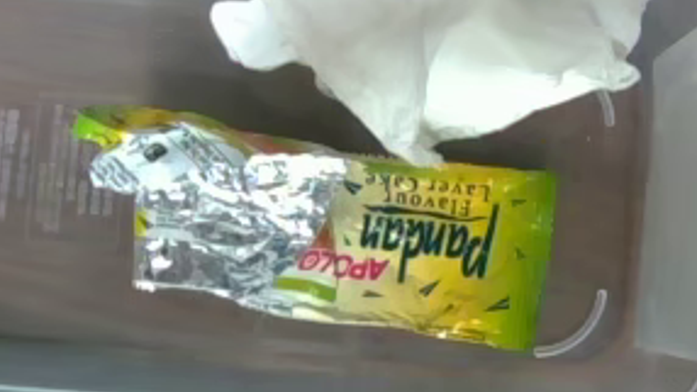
A straight line from the surface at x=612, y=161 to the surface at x=57, y=281 would be 19 cm long.
In the real scene, the surface at x=461, y=161 and the surface at x=586, y=79 are separated by 6 cm, point to point.
Comparing how far the surface at x=57, y=281 and the surface at x=686, y=110 are from the camera, the farther is the surface at x=57, y=281.
Relative to the camera, the surface at x=586, y=79 sits at a depth of 20 cm.
From where the picture was taken, the surface at x=461, y=161 is about 26 cm away.
The real-world distance between the surface at x=686, y=110 and the surface at x=91, y=247 is approximately 19 cm.
Relative to the camera, the surface at x=612, y=161 sits at a depth of 26 cm.
